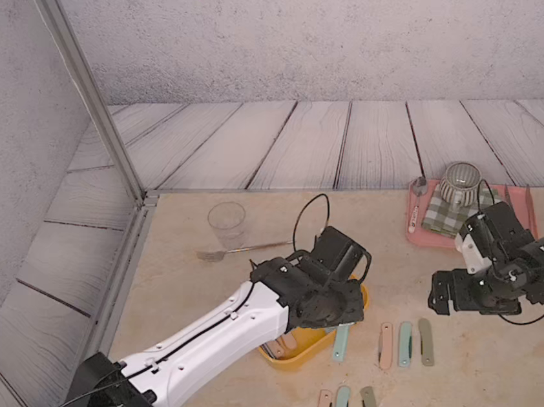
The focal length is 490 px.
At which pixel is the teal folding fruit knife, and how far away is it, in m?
(342, 394), 0.890 m
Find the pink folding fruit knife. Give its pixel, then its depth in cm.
(385, 350), 95.1 cm
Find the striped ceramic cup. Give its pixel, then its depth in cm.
(461, 182), 122.1 cm
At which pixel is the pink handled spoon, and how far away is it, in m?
(419, 184), 1.231 m
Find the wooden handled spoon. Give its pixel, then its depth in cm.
(214, 256), 109.9 cm
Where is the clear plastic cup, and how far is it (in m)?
(228, 218), 1.125 m
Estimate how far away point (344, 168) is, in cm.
122.2
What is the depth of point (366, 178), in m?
1.247
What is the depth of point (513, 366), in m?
0.940
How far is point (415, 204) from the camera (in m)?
1.203
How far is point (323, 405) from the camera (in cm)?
88.0
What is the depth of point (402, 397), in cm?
89.9
